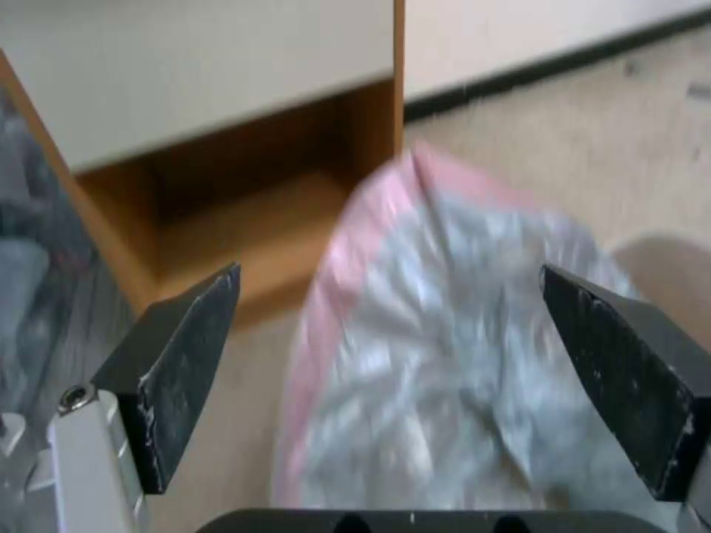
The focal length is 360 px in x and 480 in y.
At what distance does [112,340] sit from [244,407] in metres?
0.271

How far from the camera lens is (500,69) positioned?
916 mm

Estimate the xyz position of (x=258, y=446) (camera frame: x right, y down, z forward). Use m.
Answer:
(-0.131, 0.185, 0.492)

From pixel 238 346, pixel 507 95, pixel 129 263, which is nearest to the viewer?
pixel 129 263

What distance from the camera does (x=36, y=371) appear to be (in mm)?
559

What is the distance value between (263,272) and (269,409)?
0.520 ft

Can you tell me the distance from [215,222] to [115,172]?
175 mm

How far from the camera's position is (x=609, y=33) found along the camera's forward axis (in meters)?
0.971

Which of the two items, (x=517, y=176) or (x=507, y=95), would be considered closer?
(x=517, y=176)

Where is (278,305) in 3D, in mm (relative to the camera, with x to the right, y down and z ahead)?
(-121, 49, 584)

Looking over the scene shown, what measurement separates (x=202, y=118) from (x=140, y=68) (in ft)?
0.212

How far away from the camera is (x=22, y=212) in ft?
2.011

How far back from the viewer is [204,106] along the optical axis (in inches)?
15.15

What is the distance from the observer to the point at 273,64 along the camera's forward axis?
15.18 inches

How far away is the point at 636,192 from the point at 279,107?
0.743 meters

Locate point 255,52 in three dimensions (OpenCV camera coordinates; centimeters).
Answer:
(-10.1, -16.3, 37.3)

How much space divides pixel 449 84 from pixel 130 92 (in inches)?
28.74

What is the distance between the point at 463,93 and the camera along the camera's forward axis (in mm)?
925

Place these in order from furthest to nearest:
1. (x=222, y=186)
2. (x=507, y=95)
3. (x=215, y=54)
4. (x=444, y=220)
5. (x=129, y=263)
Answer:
(x=507, y=95), (x=222, y=186), (x=129, y=263), (x=215, y=54), (x=444, y=220)

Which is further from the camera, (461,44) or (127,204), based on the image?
(461,44)

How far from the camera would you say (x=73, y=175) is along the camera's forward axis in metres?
0.379

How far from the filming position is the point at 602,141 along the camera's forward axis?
2.778ft
